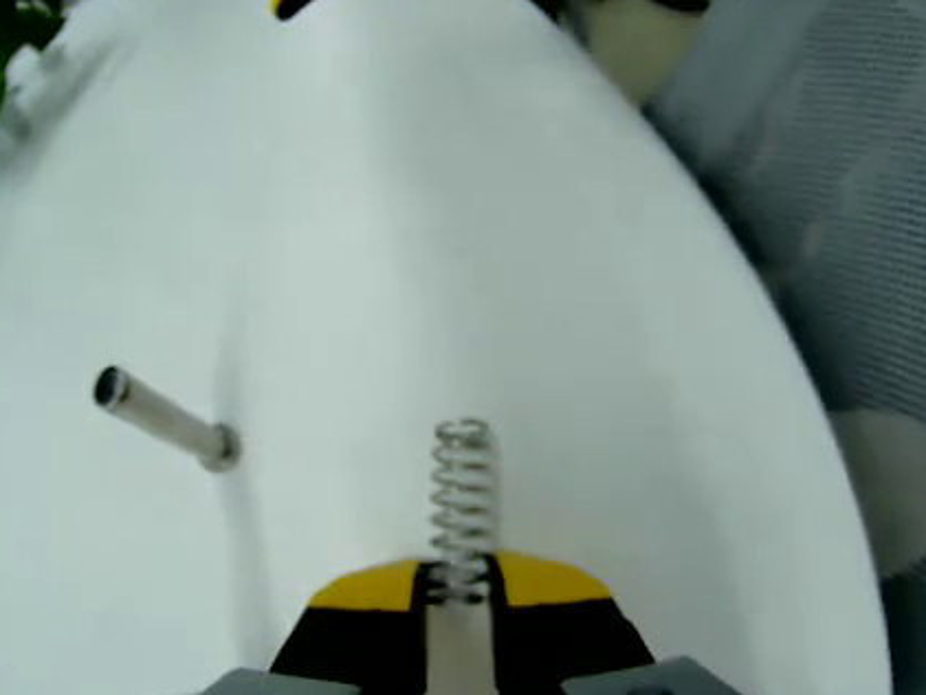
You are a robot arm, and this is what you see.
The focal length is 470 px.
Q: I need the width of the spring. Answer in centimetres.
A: 1.7 cm
